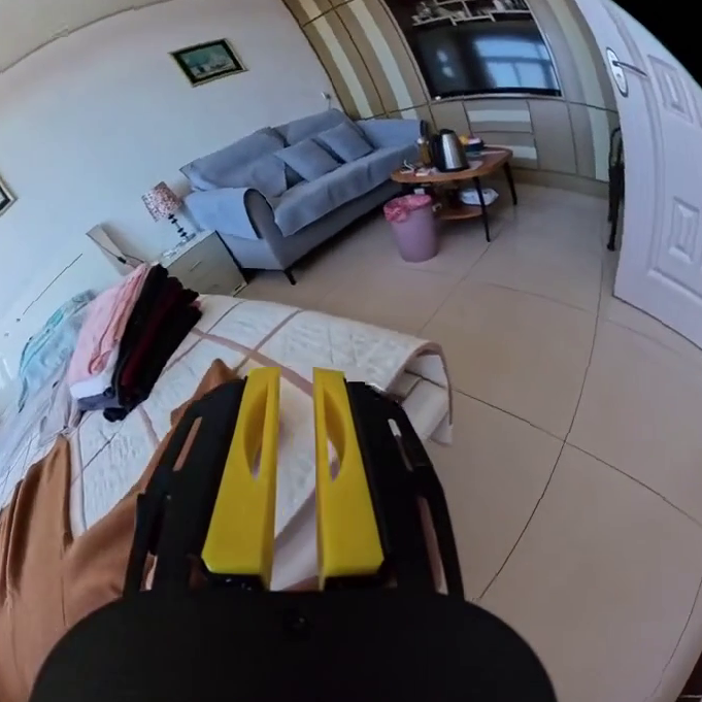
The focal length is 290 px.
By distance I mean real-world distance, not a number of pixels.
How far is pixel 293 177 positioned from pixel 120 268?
158.1 cm

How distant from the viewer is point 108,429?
0.439 meters

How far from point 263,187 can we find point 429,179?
1284 millimetres

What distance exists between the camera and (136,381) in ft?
1.452

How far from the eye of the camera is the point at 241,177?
2.025 meters

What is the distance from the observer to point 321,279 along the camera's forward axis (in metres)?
1.907

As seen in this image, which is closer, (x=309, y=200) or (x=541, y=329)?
(x=541, y=329)

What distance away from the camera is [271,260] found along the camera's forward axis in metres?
1.869

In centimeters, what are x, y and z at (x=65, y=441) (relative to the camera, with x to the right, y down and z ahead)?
(-70.6, 19.1, 46.2)

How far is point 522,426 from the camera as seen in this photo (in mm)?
881

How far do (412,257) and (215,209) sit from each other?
4.307 feet

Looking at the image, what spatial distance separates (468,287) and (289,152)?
1.928m

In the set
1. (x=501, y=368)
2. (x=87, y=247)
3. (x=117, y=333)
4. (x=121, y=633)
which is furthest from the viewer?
(x=87, y=247)

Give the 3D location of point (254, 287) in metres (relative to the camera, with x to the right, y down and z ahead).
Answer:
(-0.742, -0.522, 2.189)

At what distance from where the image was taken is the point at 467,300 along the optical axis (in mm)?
1386

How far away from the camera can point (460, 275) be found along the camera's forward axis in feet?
5.040

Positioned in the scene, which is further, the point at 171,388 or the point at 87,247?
the point at 87,247

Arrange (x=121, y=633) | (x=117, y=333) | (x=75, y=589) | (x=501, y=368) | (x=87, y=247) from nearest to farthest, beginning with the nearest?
(x=121, y=633) < (x=75, y=589) < (x=117, y=333) < (x=501, y=368) < (x=87, y=247)

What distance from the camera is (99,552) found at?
0.219 meters

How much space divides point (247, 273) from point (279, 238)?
0.715m

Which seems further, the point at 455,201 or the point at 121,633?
the point at 455,201

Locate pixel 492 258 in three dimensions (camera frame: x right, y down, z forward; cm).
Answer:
(82.7, -55.9, 159.2)

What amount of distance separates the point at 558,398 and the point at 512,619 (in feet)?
2.399
